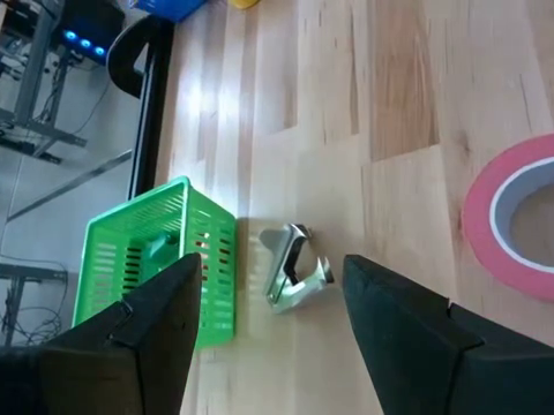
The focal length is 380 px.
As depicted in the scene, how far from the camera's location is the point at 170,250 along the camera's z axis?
12.37 inches

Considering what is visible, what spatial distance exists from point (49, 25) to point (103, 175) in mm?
1576

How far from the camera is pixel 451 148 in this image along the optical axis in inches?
7.51

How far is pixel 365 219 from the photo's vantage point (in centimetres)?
21.3

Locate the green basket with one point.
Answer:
[211, 265]

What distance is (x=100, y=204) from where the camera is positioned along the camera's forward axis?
8.528 feet

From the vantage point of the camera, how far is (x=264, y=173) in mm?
277

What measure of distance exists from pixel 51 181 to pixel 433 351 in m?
3.919

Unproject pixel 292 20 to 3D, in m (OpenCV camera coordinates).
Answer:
(0.012, -0.149, 0.299)

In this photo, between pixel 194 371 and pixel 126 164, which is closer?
pixel 194 371

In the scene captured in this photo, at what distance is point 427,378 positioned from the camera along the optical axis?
0.226ft

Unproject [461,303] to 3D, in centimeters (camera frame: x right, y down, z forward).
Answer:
(8.1, 4.3, 17.2)

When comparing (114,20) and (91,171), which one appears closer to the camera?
(91,171)

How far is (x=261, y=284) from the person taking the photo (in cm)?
25.3

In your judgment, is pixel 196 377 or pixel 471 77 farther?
pixel 196 377

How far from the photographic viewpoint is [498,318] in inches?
6.35

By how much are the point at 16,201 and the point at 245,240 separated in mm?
4220

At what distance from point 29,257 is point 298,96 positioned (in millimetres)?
3689

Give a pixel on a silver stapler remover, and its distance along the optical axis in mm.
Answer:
(290, 270), 219 mm
